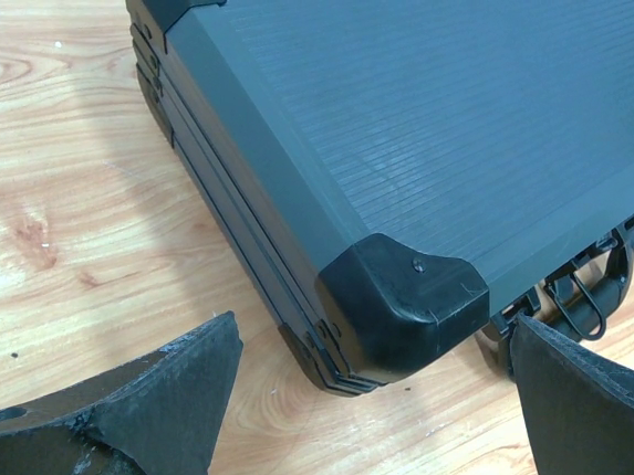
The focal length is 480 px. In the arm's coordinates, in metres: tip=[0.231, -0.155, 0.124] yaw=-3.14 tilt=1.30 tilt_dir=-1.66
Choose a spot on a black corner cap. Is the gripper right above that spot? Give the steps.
Black corner cap: at (404, 297)
Where the gripper would land: (353, 342)
Offset right in the picture ≈ 0.013 m
Offset up in the picture ≈ 0.013 m
Picture right, in the arm's axes = (cos(yaw), sin(yaw)) = (cos(-3.14), sin(-3.14)) = (-1.000, -0.002)
Picture up, in the arm's axes = (-sin(yaw), cos(yaw)) = (0.002, -1.000)
Move = offset right * picture right + offset up * picture up = 0.013 * (-1.000, -0.002) + 0.013 * (0.002, -1.000) = (-0.013, -0.013) m
Goal = tip + move = (0.231, -0.155) + (-0.013, -0.013) = (0.218, -0.168) m
Distance to move = sqrt((-0.013)^2 + (-0.013)^2) = 0.018 m
Lined up (within 0.02 m)? 0.018 < 0.02, so yes
